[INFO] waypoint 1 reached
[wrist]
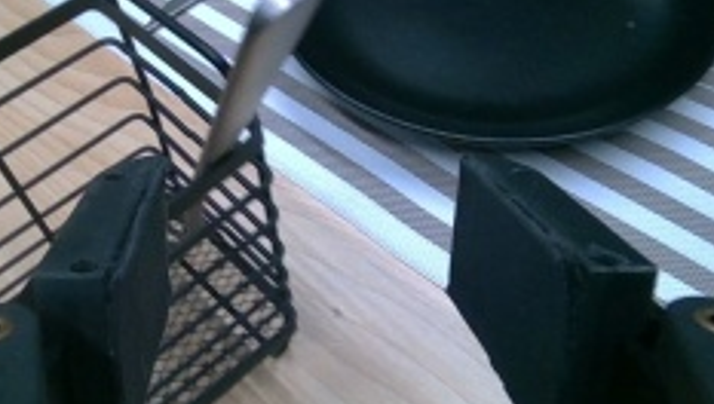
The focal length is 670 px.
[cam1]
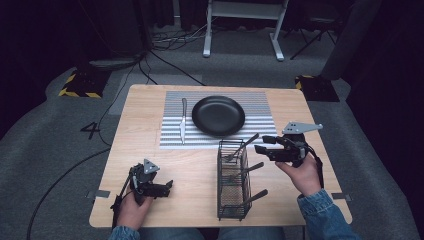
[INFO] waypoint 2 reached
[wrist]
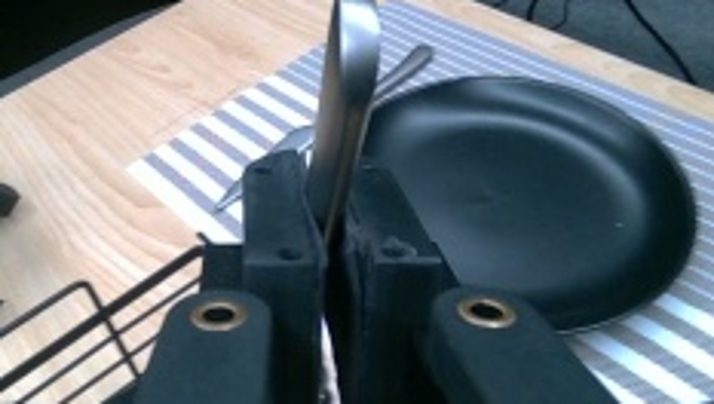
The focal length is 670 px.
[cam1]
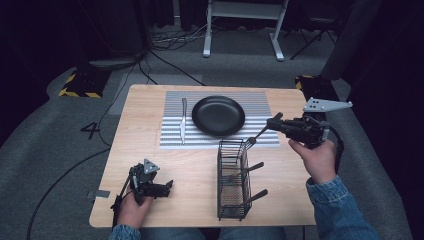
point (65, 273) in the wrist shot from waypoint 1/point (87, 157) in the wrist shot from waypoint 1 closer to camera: point (65, 273) in the wrist shot from waypoint 1
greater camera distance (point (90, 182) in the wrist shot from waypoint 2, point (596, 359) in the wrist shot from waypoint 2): point (90, 182) in the wrist shot from waypoint 2
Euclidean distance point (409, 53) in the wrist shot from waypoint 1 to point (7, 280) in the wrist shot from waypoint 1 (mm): 214
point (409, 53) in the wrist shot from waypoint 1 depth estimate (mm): 333
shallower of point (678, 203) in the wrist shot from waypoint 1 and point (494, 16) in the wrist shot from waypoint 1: point (678, 203) in the wrist shot from waypoint 1
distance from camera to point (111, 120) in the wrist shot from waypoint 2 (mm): 521
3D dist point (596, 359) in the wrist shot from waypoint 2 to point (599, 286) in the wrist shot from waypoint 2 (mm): 39
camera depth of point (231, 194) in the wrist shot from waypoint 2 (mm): 459
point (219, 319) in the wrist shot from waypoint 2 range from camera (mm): 69
